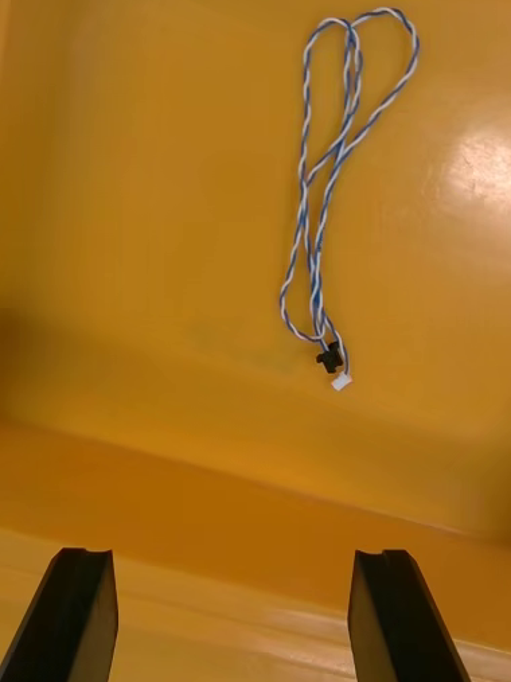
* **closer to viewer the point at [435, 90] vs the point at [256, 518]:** point at [435, 90]
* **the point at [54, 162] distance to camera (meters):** 0.213
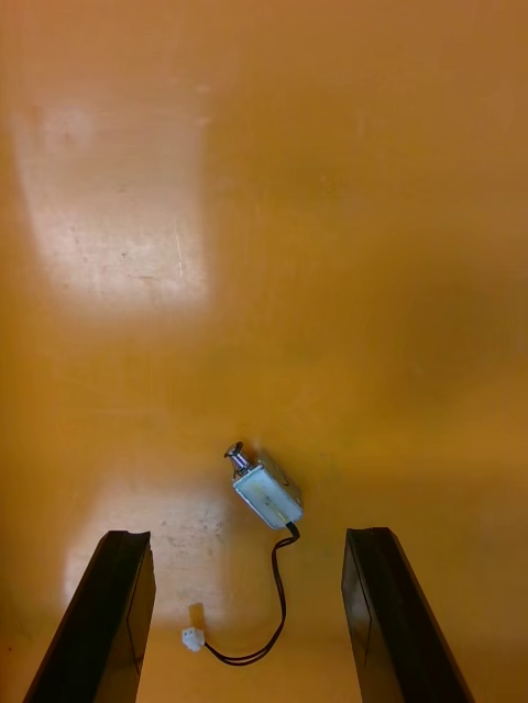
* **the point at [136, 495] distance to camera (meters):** 0.140
